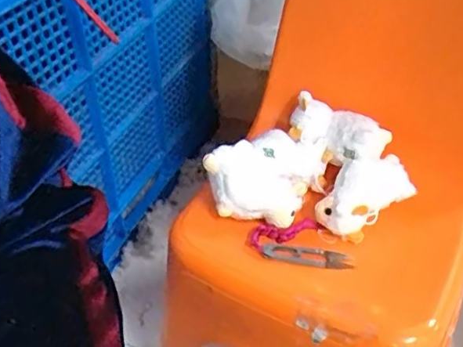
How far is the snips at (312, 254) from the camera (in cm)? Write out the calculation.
Endpoints: (259, 250), (352, 262)
True span: about 10.4 cm
Span in the image = sqrt((352 - 259)^2 + (262 - 250)^2) = 94 px
Focal length: about 550 px
Depth = focal length * true span / span in the image = 550 * 10.4 / 94 = 60.9 cm
